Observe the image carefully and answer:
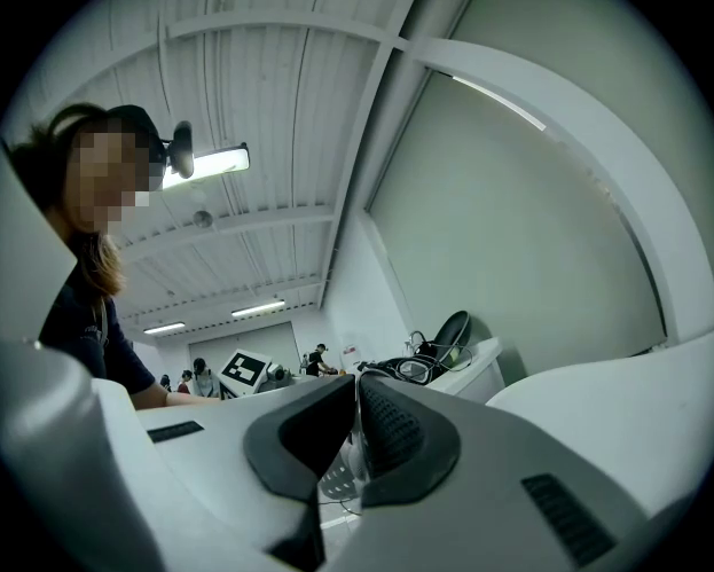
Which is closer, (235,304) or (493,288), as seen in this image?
(493,288)

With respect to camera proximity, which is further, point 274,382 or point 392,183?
point 392,183

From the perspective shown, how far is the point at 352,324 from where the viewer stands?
2.827 meters

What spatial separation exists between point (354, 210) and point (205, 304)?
3.661 meters

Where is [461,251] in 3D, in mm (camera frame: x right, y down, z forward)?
(690, -231, 1034)

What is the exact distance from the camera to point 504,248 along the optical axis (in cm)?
76.6

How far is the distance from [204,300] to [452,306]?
445.3cm

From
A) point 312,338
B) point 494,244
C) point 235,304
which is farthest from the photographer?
point 312,338

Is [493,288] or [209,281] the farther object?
[209,281]

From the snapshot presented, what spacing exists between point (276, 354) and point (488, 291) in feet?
17.285

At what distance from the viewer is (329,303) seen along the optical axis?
13.640 ft

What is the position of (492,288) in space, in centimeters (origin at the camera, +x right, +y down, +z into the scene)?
(80.4, 1.0, 87.3)

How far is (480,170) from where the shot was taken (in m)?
0.772

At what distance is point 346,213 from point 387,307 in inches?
55.63

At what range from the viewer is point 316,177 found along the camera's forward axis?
5.980ft

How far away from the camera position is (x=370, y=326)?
218.3 cm

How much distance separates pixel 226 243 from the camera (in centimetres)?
215.2

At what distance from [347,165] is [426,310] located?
1638mm

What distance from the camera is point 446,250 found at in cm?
114.7

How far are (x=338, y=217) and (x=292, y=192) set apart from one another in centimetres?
68.6

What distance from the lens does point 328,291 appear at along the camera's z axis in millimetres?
4040

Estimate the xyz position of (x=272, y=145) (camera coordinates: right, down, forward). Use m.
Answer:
(-0.816, -1.360, 1.308)

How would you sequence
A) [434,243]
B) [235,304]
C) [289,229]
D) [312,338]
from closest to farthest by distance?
1. [434,243]
2. [289,229]
3. [235,304]
4. [312,338]
